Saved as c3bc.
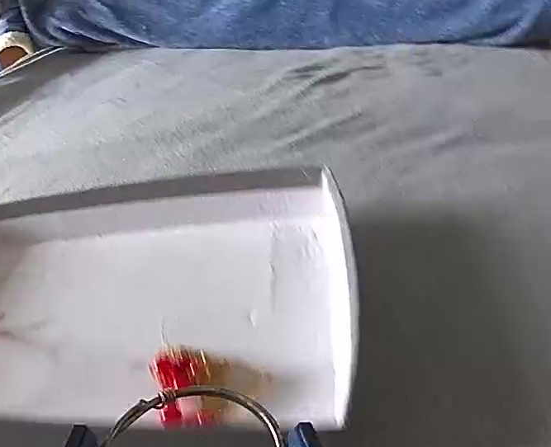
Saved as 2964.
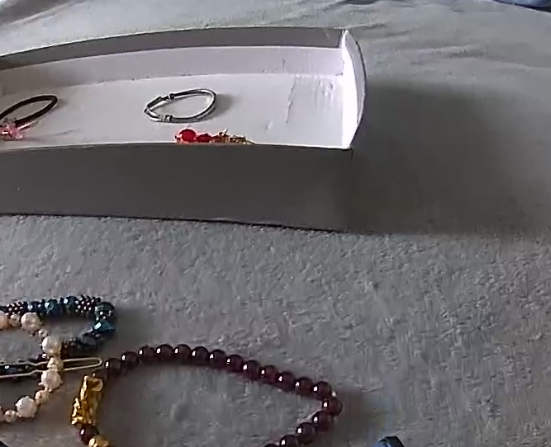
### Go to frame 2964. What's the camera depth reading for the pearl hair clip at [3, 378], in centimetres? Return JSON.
{"answer_cm": 14.1}

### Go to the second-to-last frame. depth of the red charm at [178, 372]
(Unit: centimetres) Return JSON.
{"answer_cm": 20.6}

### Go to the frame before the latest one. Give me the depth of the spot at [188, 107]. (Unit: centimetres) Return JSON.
{"answer_cm": 57.2}

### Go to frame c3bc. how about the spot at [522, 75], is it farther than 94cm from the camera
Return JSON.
{"answer": false}

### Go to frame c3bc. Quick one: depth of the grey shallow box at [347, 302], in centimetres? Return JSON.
{"answer_cm": 20.8}

